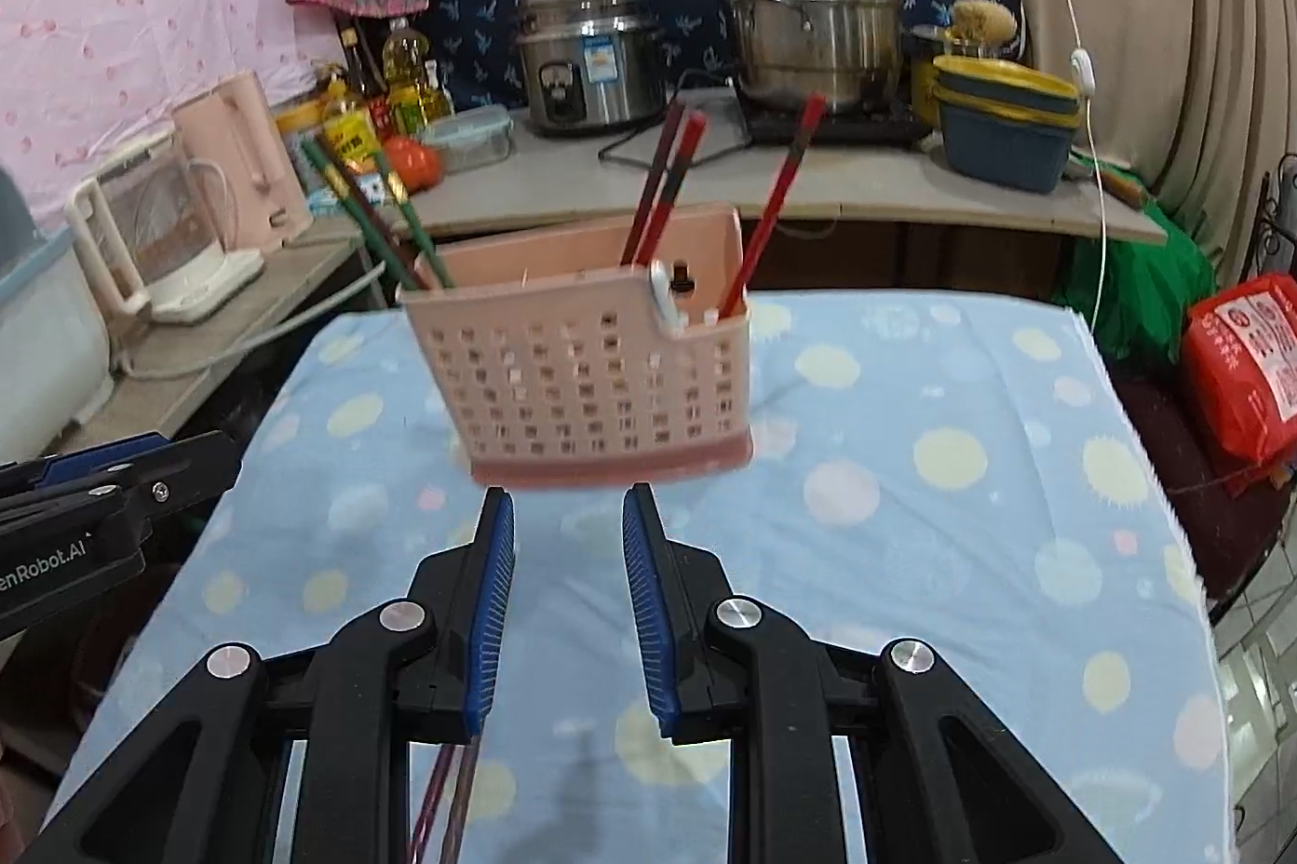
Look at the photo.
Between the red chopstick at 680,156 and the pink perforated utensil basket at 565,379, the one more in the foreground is the red chopstick.
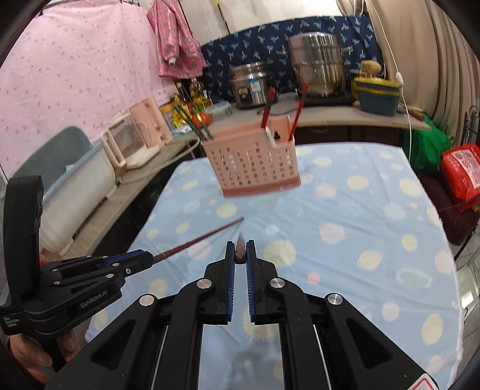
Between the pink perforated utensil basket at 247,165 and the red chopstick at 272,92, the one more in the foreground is the red chopstick.
